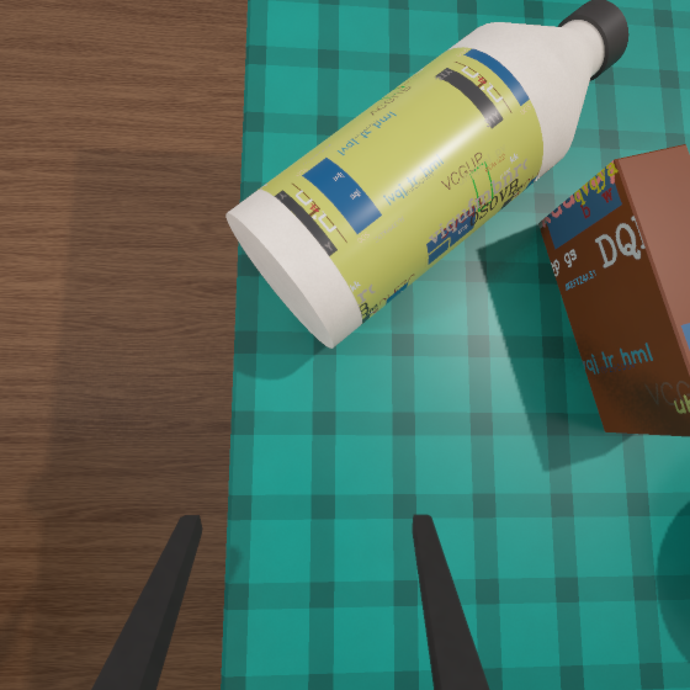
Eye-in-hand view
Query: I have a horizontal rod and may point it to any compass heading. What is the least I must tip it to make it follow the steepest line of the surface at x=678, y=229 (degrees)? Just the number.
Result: 0
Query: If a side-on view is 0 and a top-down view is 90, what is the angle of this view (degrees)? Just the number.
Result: 81
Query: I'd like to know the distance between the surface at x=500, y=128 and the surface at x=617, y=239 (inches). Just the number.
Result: 2.6
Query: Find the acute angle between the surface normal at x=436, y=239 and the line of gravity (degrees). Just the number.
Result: 58
